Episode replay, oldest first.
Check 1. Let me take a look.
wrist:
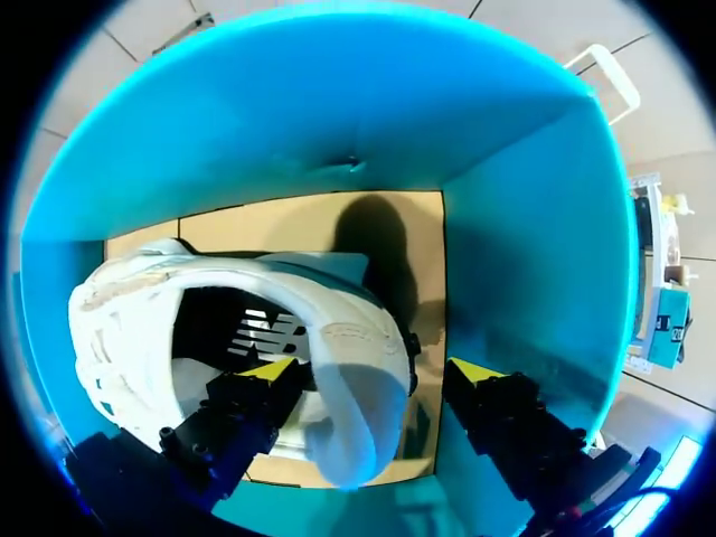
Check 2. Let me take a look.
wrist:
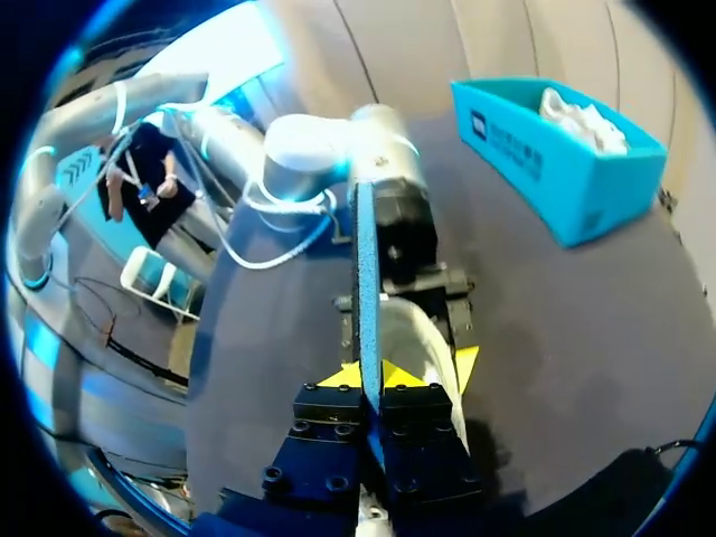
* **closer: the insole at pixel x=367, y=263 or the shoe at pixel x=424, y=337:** the insole
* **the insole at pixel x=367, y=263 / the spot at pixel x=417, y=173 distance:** 18.7 cm
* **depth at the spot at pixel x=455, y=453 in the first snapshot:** 14.6 cm
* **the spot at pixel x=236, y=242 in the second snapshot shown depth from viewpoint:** 48.9 cm
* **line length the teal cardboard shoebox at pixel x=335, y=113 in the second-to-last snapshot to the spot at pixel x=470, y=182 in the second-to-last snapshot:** 9.0 cm
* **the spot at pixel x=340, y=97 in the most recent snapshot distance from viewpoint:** 129.3 cm
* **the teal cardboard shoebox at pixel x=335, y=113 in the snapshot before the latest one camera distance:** 6.2 cm
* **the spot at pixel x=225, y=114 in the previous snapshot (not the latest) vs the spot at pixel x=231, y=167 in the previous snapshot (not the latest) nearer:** the spot at pixel x=225, y=114 in the previous snapshot (not the latest)
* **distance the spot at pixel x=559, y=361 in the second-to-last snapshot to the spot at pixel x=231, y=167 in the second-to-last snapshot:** 16.1 cm
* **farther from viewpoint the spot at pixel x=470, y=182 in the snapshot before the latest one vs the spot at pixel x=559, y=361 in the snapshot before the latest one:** the spot at pixel x=470, y=182 in the snapshot before the latest one
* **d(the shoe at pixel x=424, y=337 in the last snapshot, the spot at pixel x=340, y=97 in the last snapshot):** 174.0 cm
